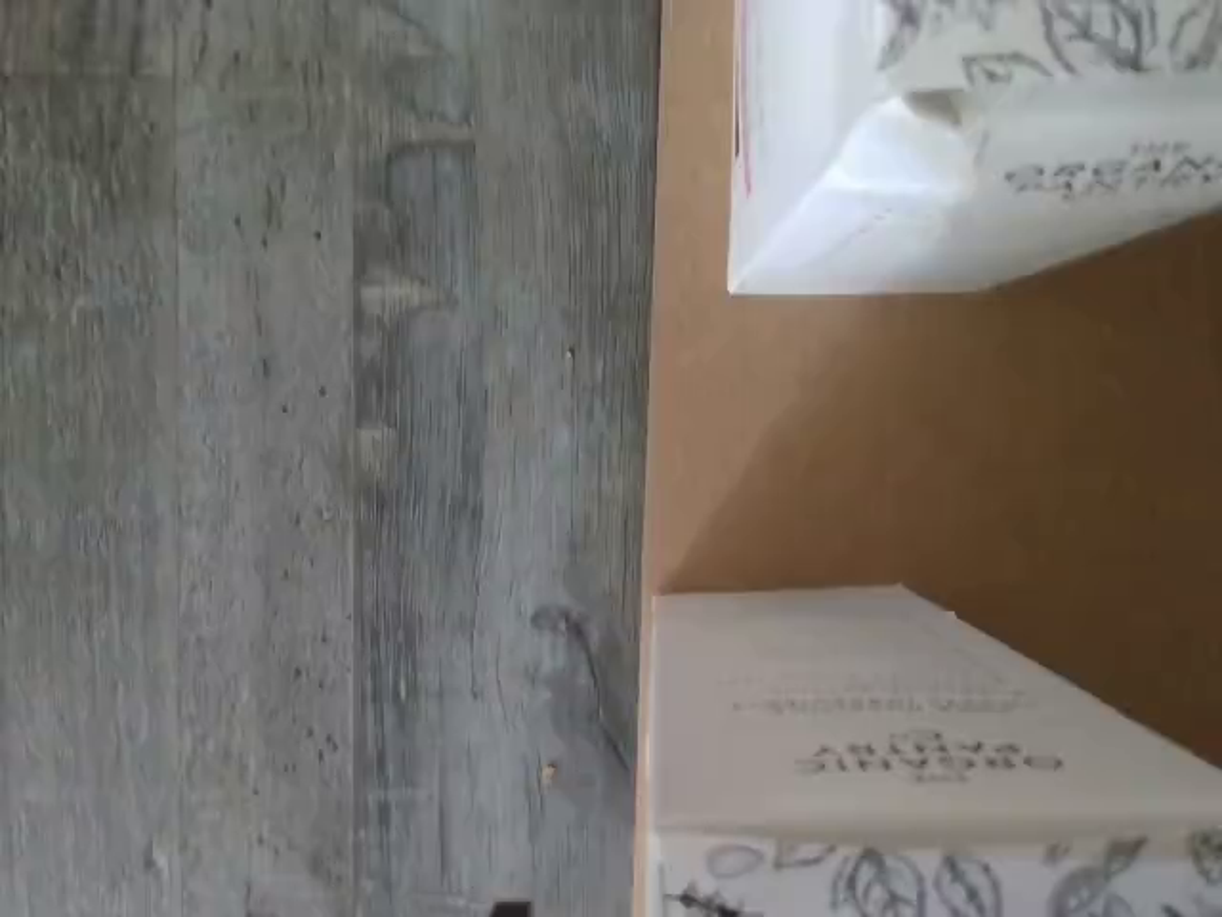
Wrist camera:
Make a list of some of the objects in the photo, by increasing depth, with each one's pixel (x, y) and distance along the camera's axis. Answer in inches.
white box: [883, 146], 5.1 in
white box: [865, 751], 5.5 in
brown cardboard box: [1039, 461], 11.6 in

